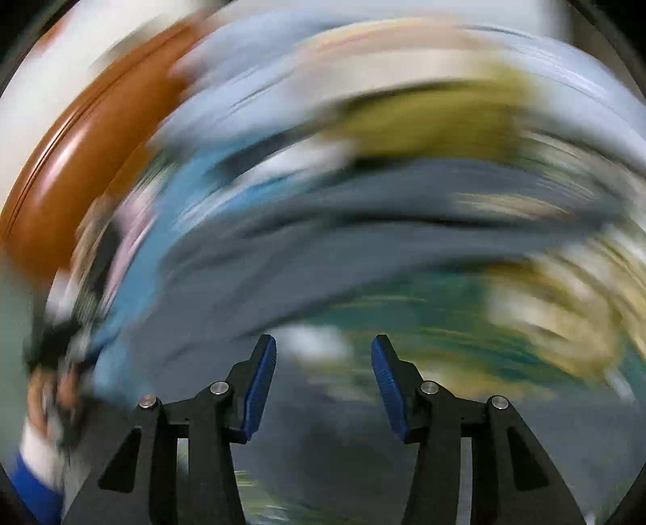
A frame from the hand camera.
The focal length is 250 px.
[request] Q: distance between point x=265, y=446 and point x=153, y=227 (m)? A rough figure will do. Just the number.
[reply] 0.58
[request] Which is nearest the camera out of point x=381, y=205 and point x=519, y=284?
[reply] point x=519, y=284
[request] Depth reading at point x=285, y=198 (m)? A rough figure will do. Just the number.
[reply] 0.35
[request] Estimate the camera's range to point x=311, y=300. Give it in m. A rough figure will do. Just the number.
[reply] 0.25
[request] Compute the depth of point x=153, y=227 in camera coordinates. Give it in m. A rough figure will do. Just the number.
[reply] 0.53
